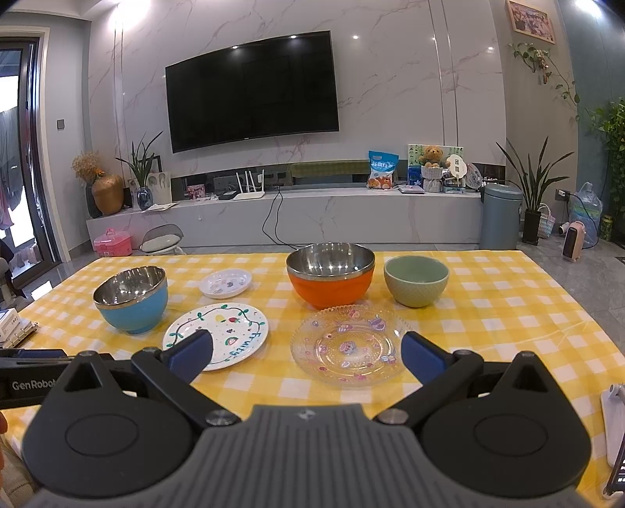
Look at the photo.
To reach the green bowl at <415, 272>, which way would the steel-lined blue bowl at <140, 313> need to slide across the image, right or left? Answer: right
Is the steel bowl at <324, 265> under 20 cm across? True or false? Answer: true
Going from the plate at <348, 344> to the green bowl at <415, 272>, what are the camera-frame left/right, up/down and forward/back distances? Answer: right 11.5 cm; up 8.0 cm; forward 9.2 cm
